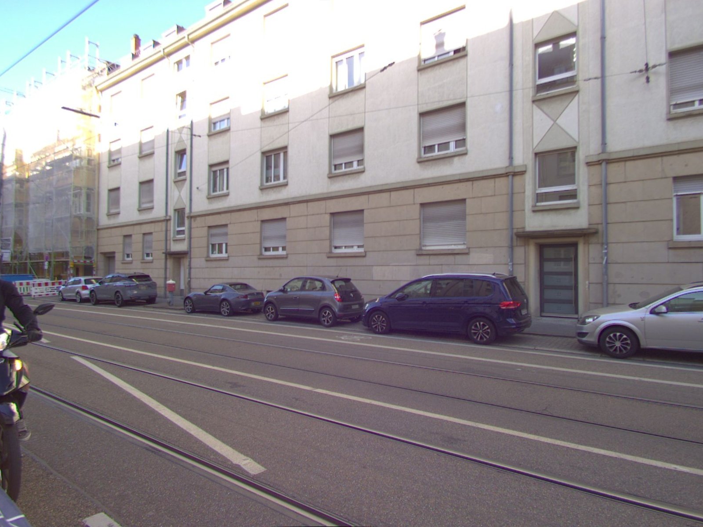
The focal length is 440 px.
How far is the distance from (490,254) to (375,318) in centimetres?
480

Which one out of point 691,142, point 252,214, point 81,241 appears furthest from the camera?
point 81,241

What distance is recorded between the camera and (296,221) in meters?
19.2

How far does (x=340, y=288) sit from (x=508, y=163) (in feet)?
21.5

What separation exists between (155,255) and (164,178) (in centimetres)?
453

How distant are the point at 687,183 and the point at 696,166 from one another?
17.7 inches

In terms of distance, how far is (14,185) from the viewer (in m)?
35.3

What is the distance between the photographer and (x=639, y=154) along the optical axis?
39.6ft

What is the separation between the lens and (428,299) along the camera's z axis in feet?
36.8

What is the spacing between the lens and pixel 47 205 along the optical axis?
31.1 meters

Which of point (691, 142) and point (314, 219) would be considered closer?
point (691, 142)

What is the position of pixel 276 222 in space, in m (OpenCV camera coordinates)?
(-3.51, -1.83, 20.23)

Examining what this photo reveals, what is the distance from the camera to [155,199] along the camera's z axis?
2603cm

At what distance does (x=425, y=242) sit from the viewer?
15871mm

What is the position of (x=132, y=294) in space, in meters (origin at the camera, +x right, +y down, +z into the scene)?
(-10.60, 1.44, 20.63)

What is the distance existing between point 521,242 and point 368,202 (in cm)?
585

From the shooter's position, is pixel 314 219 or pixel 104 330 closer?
pixel 104 330

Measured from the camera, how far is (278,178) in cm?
2054

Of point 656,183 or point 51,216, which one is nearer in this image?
point 656,183

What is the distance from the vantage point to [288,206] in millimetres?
19545

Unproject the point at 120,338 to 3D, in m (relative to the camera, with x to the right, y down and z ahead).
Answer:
(-5.41, 1.72, 9.99)

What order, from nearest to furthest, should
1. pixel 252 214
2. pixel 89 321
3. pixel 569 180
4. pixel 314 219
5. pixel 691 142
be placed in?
pixel 691 142 < pixel 89 321 < pixel 569 180 < pixel 314 219 < pixel 252 214

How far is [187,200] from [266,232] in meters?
6.53
